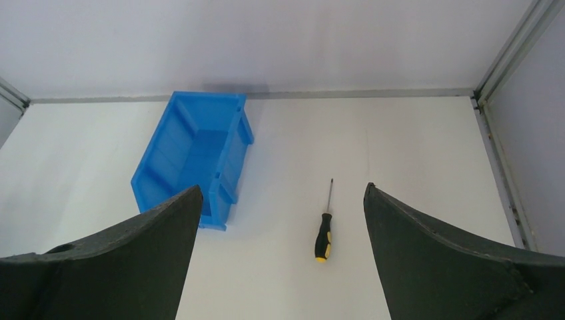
Along where the gripper points, the separation between its tips and the screwdriver near (322, 247) is 0.103 m.
For alignment with the screwdriver near (322, 247), the direction of travel is right.
